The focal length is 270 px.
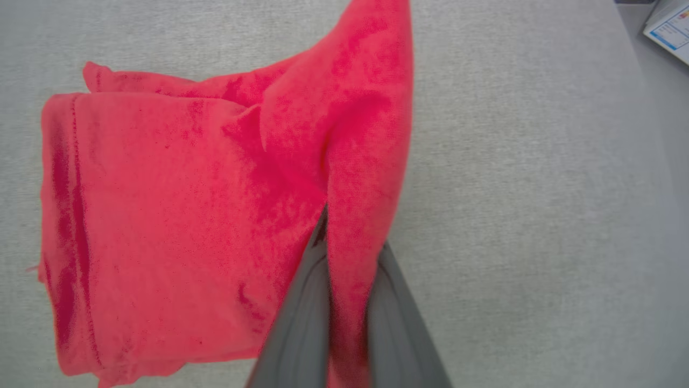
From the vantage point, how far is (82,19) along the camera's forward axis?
19.5 cm

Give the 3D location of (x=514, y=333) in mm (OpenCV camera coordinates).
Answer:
(106, 89, 160)

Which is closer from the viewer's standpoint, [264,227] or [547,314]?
[264,227]

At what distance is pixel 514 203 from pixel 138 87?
0.25m

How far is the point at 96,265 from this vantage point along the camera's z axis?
5.88 inches

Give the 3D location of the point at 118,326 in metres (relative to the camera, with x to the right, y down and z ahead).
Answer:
(-0.129, 0.078, 0.145)

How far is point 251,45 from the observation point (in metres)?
0.18

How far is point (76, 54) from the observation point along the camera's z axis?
0.19m

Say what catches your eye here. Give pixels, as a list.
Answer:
- garment (354,177)

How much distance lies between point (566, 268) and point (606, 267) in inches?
1.12

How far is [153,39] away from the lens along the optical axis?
0.19 meters

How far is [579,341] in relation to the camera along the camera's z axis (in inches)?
6.22

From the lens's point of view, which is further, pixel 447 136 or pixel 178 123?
pixel 447 136

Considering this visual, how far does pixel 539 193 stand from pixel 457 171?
56mm

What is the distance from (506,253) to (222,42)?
0.24 metres

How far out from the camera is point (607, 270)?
0.532 ft

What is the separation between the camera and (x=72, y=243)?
0.490 feet

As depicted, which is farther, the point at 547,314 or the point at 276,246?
the point at 547,314
